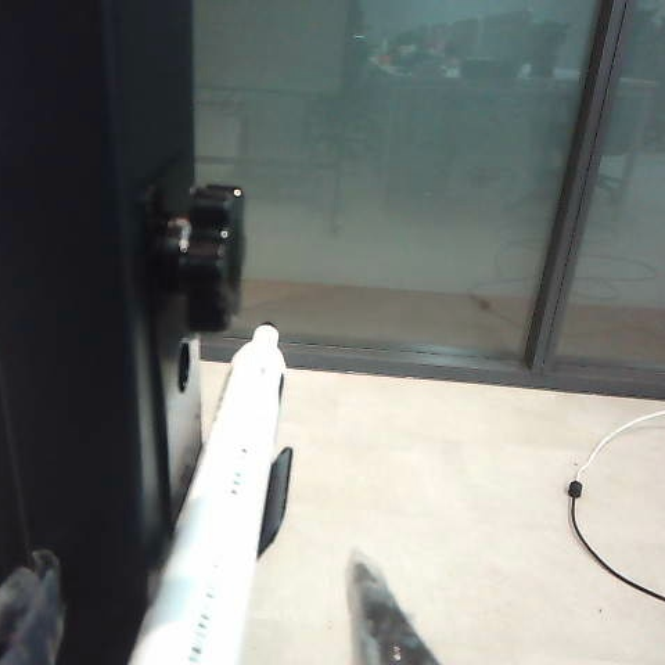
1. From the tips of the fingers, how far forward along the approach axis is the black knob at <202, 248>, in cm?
1.8 centimeters
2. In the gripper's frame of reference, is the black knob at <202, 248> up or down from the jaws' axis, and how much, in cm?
up: 4.6 centimeters
